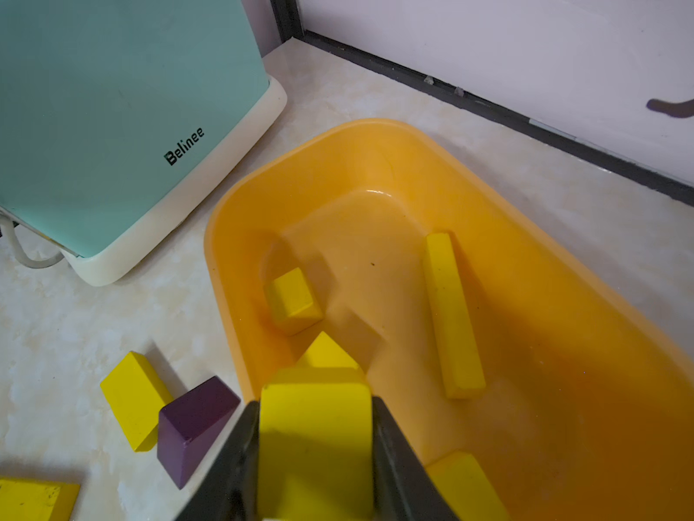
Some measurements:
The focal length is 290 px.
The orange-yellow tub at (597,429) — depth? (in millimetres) around 144 millimetres
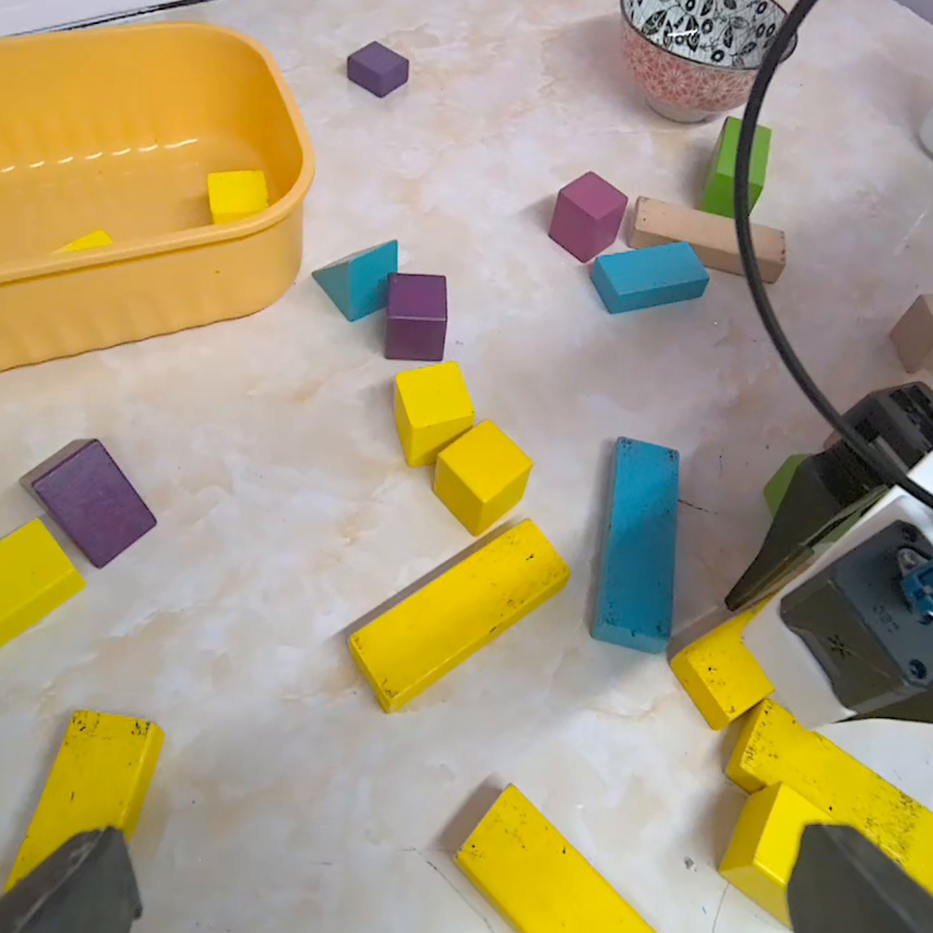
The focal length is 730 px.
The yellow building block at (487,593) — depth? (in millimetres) around 294 millimetres
